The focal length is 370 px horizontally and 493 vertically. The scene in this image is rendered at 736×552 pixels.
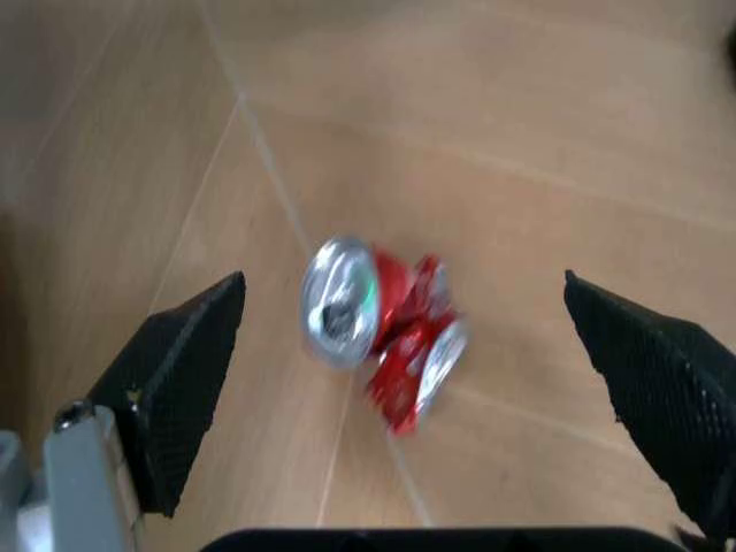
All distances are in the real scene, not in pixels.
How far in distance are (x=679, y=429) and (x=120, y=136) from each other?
0.374 metres

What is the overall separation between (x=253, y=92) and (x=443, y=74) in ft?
0.537

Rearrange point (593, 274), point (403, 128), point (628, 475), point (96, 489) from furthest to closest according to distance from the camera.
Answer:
1. point (403, 128)
2. point (593, 274)
3. point (628, 475)
4. point (96, 489)

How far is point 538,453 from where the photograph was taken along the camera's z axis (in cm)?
21.7

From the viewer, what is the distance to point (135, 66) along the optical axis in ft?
1.095

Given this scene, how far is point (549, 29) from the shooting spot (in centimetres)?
32.8

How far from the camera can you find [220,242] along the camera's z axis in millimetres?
272

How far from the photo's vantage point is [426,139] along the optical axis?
0.964 ft

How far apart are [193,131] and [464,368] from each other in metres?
0.256

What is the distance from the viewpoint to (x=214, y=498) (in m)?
0.217

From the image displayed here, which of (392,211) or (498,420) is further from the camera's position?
(392,211)

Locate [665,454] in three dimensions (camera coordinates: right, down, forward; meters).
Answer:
(0.068, 0.030, 0.081)

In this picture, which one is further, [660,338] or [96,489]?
[660,338]

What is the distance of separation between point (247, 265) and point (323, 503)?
0.131 meters

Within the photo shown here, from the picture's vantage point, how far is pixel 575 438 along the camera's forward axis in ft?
0.717

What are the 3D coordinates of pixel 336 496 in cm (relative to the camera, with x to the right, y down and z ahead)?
(-1.6, 9.5, 21.4)

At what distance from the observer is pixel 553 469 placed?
0.214 m
